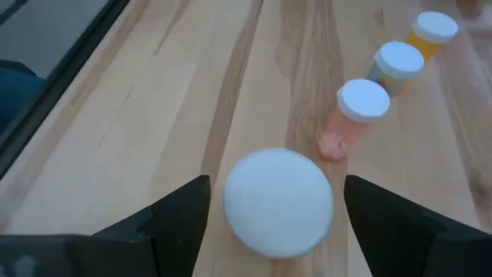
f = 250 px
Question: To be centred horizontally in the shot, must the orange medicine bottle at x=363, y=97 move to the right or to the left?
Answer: left

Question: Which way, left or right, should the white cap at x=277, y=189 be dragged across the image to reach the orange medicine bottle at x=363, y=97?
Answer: right

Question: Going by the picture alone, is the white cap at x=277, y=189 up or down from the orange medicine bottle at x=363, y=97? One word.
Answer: down

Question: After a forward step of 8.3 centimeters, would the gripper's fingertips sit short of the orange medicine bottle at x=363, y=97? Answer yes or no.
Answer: No.

